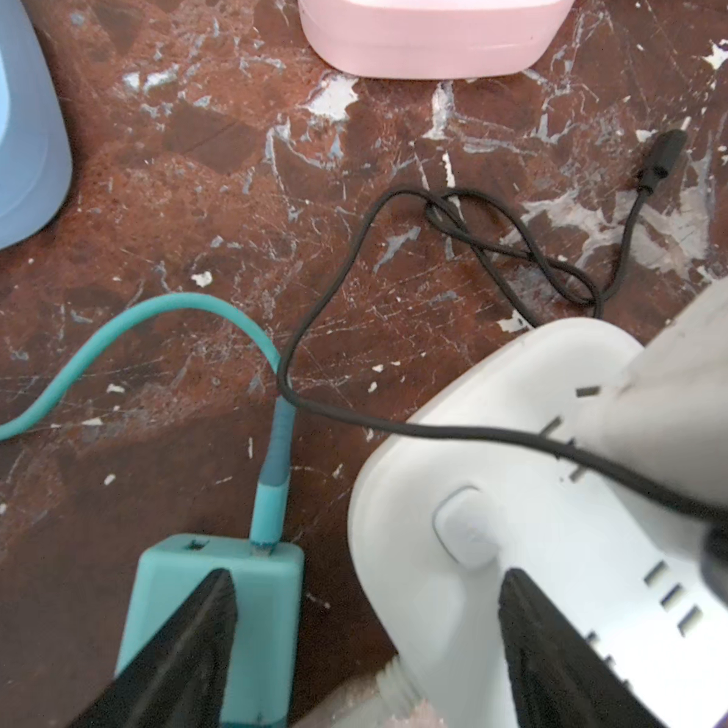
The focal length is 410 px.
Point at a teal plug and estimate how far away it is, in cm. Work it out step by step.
Location: (262, 561)
Edges: (145, 550), (302, 569)
Size in the image = √((302 - 145)² + (569 - 550)²) = 158 px
Real size ≈ 3.9 cm
Distance = focal length × real size / size in the image = 410 × 3.9 / 158 = 10.1 cm
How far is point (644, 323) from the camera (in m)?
0.147
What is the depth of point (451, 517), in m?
0.101
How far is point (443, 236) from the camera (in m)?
0.146
